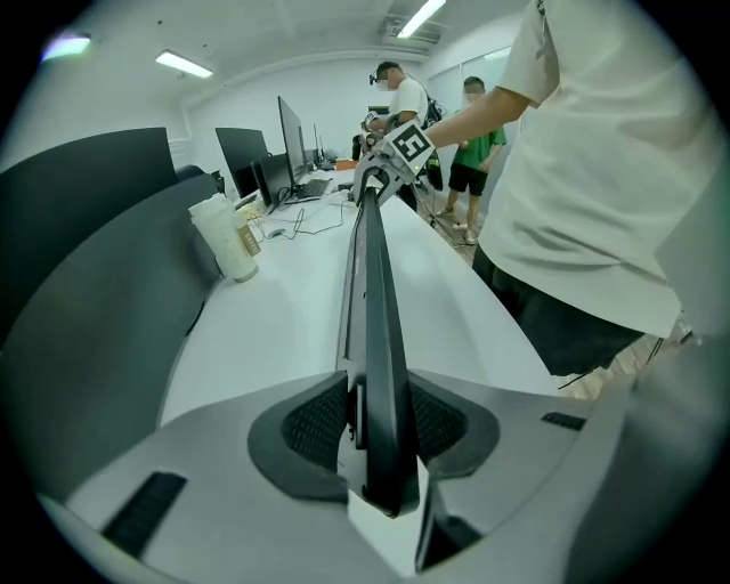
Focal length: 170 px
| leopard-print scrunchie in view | N |
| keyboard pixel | (371, 297) |
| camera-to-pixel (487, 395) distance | 60 mm |
